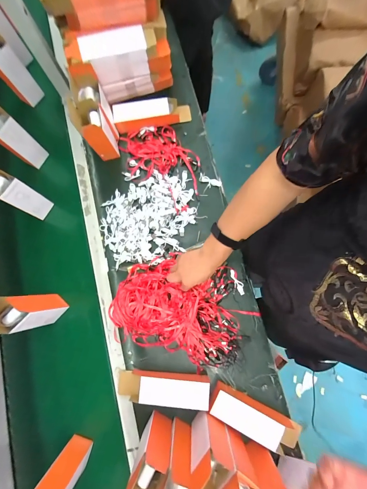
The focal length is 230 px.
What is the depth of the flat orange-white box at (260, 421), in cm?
59.1
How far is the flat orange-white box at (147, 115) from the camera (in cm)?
73.7
